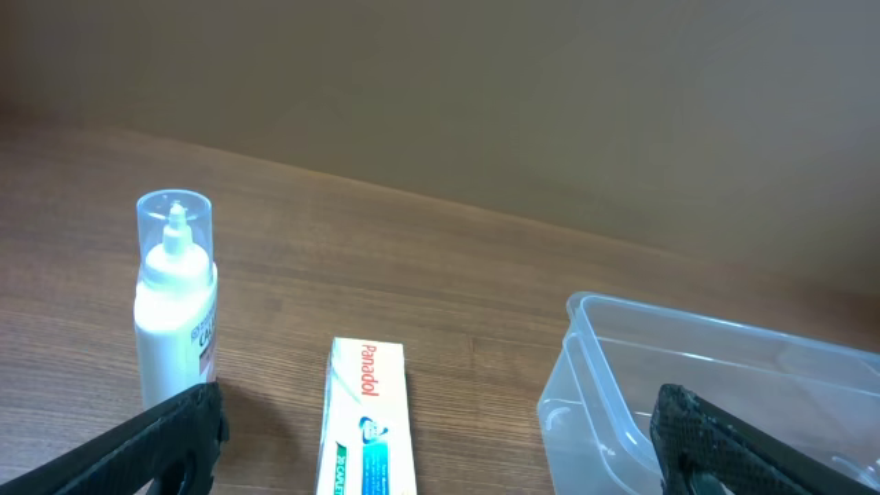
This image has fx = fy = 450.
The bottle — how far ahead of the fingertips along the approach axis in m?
0.098

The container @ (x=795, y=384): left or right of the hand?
right

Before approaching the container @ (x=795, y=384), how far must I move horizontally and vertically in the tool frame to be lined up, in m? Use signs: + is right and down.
(0.268, 0.167)

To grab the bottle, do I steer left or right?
left

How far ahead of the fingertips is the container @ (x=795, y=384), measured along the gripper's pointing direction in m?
0.185

